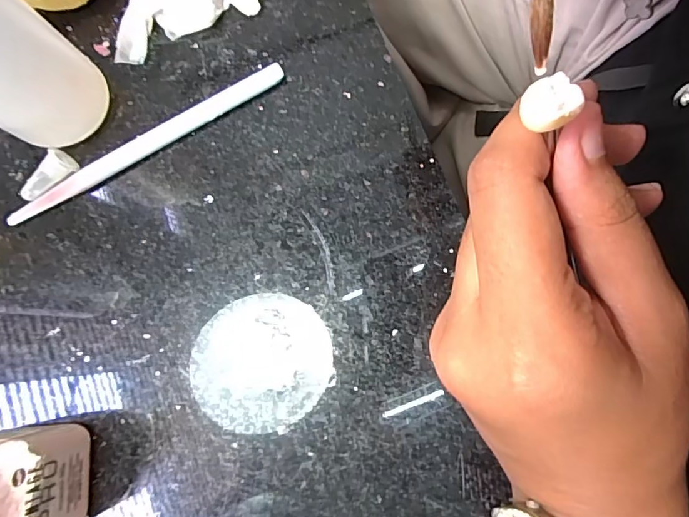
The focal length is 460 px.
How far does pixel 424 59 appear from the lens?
38.3 centimetres

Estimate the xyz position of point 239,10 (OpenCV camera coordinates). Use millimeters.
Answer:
(-50, -120, 229)

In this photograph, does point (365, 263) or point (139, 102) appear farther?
point (139, 102)

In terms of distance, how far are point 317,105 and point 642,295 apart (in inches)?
6.46

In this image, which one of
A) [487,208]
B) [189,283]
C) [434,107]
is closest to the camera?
[487,208]

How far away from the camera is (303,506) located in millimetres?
188

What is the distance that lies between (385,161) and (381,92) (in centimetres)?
3.4

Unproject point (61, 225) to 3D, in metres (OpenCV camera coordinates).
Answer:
(-0.127, -0.015, 0.222)

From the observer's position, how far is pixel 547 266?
3.65 inches

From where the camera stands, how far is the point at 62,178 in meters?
0.22

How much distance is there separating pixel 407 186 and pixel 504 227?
115 millimetres

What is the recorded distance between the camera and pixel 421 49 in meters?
0.38

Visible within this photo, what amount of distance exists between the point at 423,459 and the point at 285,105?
0.17 m

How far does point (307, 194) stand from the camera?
0.696 ft

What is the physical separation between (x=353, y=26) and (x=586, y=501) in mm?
216

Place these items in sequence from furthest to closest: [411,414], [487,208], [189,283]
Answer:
1. [189,283]
2. [411,414]
3. [487,208]

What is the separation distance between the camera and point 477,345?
103 millimetres

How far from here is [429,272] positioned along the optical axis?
200mm

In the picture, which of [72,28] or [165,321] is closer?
[165,321]

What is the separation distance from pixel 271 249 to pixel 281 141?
0.05 metres

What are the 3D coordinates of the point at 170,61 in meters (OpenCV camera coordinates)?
(-0.083, -0.095, 0.231)

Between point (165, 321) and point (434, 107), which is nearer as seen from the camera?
point (165, 321)

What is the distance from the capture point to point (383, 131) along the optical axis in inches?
8.41
